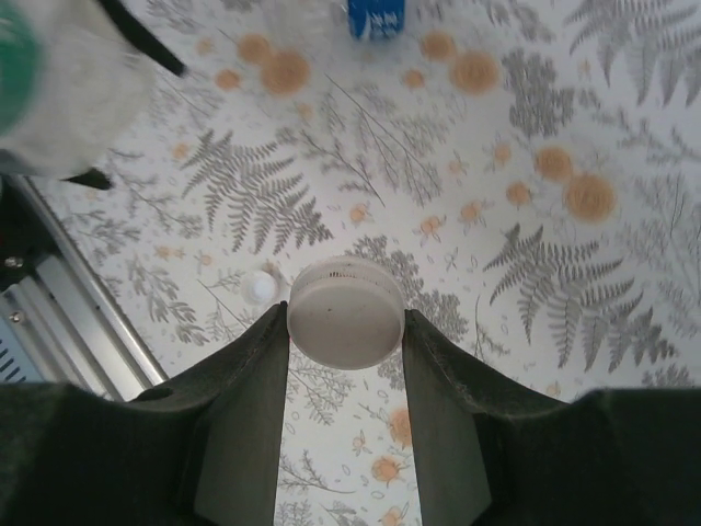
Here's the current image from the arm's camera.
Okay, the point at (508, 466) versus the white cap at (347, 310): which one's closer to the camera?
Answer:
the point at (508, 466)
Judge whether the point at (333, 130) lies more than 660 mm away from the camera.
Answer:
no
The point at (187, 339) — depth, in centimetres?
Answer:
37.8 cm
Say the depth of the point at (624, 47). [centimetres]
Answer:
36.8 cm
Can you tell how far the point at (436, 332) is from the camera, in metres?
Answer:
0.116 m
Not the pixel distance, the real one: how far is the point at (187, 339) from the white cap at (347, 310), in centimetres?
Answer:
28.7 cm
